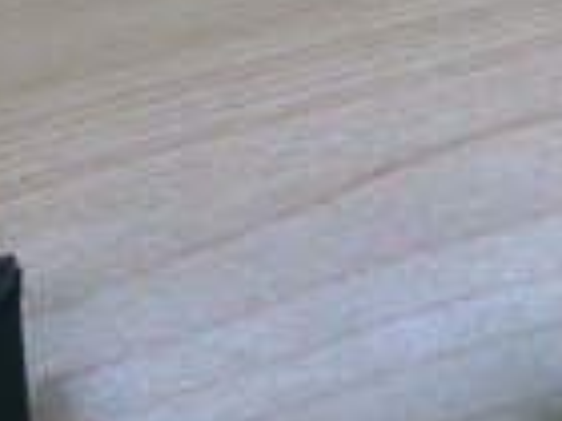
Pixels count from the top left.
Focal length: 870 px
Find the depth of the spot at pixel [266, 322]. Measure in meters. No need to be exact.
Close to 0.11 meters.
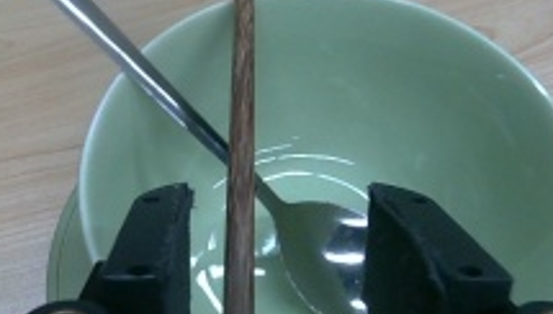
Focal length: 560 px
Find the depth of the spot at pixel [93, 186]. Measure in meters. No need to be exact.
Close to 0.13 meters.
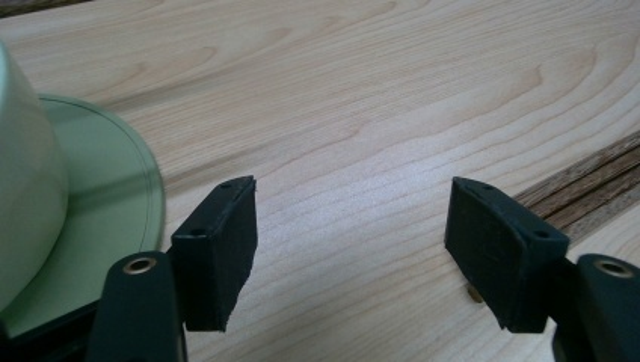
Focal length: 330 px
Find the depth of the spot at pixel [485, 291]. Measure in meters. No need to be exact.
Close to 0.08 meters.
